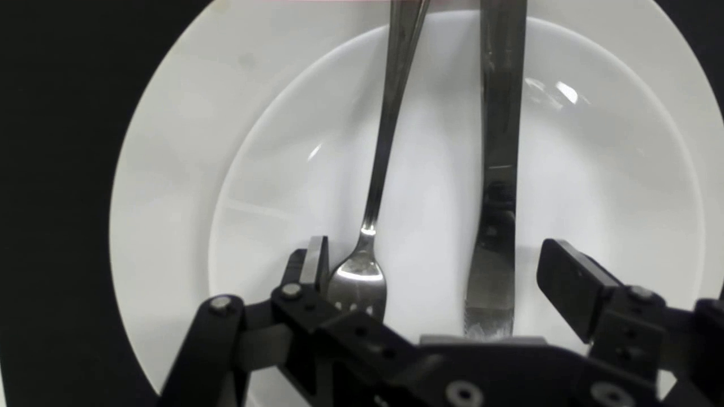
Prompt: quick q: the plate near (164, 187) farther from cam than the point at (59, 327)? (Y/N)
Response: N

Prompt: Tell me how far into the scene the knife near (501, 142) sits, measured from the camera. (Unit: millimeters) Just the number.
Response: 150

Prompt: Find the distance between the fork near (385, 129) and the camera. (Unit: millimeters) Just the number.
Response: 150

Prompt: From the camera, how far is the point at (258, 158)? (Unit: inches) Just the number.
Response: 5.8

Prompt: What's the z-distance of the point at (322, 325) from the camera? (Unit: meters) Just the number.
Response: 0.094

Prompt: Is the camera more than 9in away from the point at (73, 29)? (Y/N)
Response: N

